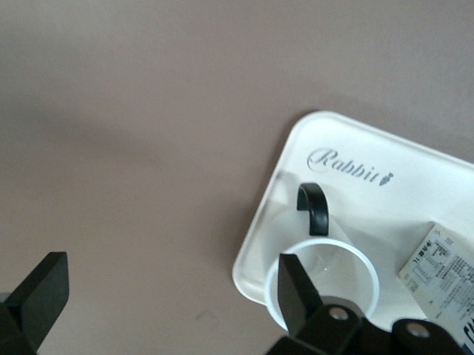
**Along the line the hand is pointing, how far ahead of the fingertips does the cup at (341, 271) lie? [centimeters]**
20 centimeters

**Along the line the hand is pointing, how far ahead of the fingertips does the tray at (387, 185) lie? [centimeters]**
20 centimeters

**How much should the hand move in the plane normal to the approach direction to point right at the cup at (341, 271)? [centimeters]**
right: 16 centimeters and down: 10 centimeters

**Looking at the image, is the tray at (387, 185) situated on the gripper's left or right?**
right

